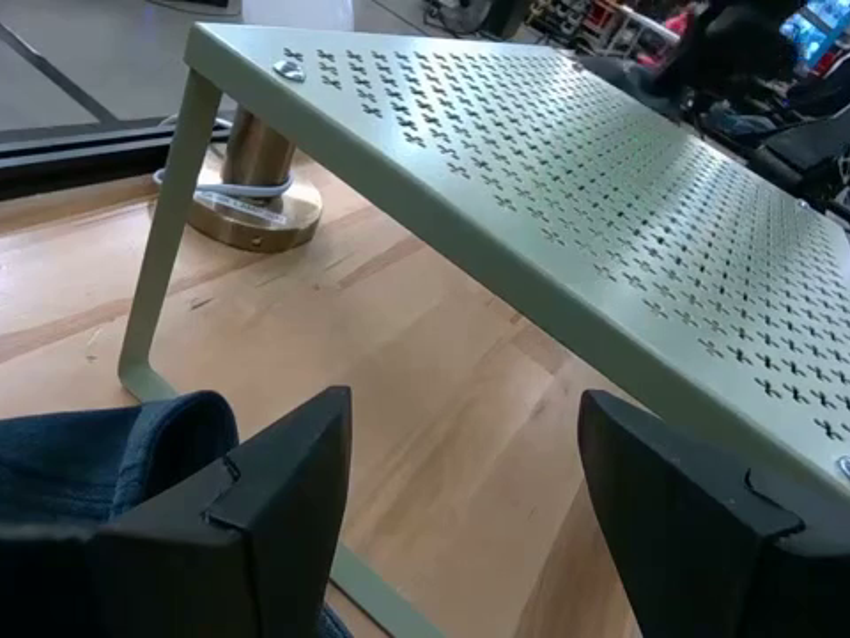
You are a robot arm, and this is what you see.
<question>where's the denim @ (x=22, y=470) from the tool tip, lateral vertical and depth
Answer in a sentence.</question>
<answer>It's 13.6 cm to the left, 5.1 cm down and 5.8 cm forward.</answer>
